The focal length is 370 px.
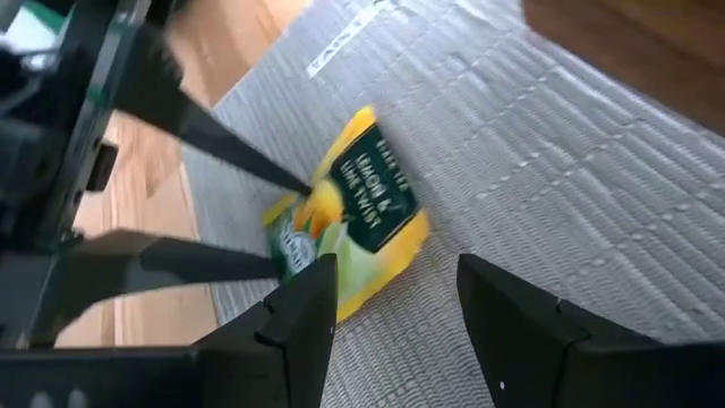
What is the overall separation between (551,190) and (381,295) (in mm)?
64

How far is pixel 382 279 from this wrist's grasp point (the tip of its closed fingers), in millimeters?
21

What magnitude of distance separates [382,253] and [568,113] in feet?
0.244

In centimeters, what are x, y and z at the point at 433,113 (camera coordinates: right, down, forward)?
(2.4, -3.4, 14.0)

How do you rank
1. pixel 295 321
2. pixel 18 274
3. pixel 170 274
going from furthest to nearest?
pixel 170 274, pixel 18 274, pixel 295 321

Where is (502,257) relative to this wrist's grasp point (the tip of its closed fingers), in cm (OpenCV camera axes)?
(2.9, -0.2, 0.1)

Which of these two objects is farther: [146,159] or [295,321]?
[146,159]

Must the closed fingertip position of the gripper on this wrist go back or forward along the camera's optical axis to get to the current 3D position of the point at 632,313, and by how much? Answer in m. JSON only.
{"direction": "back", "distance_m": 0.020}

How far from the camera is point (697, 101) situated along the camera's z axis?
0.090 m

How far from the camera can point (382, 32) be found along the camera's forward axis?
0.170 metres

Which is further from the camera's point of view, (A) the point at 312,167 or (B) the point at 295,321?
(A) the point at 312,167

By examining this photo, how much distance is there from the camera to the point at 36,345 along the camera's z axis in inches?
4.85

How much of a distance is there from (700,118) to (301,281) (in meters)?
0.107

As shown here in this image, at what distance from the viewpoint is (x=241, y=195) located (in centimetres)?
19.1

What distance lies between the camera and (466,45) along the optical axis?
142 mm

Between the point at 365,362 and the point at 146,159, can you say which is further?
the point at 146,159

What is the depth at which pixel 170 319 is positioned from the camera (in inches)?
7.65

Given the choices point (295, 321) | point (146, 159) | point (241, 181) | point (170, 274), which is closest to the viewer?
point (295, 321)

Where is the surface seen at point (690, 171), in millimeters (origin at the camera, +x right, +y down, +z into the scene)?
(80, -8, 91)

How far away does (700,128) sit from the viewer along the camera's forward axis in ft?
0.305

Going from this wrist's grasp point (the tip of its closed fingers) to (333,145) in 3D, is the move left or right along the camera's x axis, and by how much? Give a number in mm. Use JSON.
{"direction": "left", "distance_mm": 27}

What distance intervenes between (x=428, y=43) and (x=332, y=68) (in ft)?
0.172

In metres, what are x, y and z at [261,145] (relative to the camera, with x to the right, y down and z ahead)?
(-0.058, -0.031, 0.195)

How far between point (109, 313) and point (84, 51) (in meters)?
0.180

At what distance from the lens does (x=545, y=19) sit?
0.412 ft

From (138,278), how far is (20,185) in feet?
0.158

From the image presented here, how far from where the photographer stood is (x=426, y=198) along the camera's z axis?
5.08 inches
